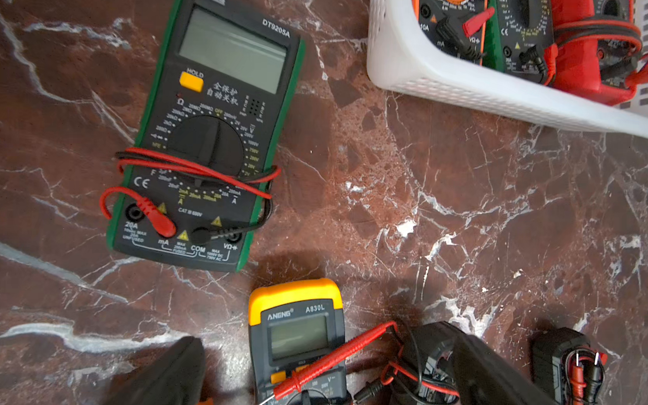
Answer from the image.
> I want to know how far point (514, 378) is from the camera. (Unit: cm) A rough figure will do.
7
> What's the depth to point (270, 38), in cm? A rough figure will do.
18
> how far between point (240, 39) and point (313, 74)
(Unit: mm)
64
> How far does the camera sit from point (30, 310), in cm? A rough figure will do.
17
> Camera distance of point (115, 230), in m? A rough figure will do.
0.15
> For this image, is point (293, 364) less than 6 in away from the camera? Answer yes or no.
No
